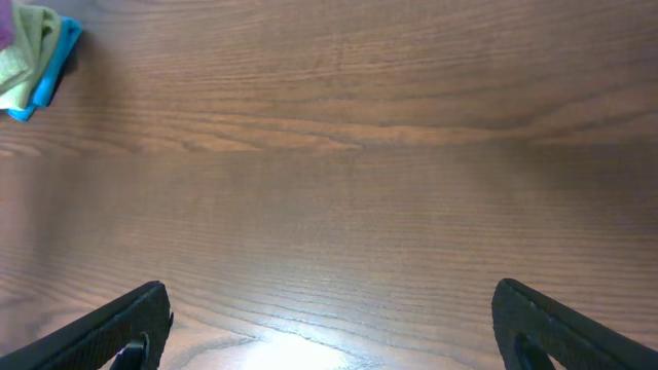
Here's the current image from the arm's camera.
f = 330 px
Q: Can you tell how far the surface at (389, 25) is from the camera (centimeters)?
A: Its depth is about 33.4 cm.
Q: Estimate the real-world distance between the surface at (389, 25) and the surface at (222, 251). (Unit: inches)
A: Looks like 11.1 in.
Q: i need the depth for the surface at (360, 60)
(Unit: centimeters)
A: About 33.5 cm from the camera.
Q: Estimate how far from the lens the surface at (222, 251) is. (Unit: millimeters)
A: Maybe 334 mm.
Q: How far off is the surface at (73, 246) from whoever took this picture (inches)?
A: It's 15.7 in away.
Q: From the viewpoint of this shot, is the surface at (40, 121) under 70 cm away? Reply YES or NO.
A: YES
